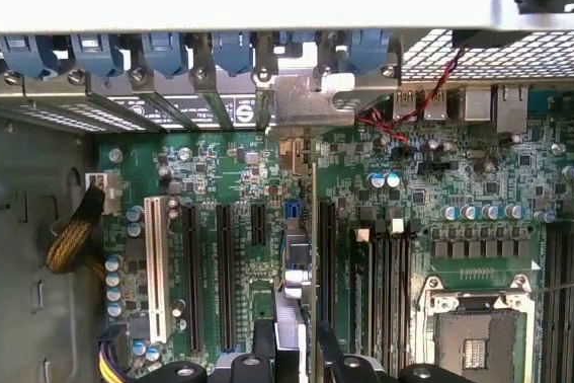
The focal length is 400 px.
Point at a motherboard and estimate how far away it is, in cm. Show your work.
Location: (435, 217)
Opposite edges: (107, 272), (546, 247)
Apparent size = √((546 - 107)² + (272 - 247)²) = 440 px
Actual size ≈ 27.2 cm
Depth = focal length × actual size / apparent size = 400 × 27.2 / 440 = 24.7 cm
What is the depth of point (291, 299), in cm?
15.4
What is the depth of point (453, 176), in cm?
24.3
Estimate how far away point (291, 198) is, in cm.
24.3
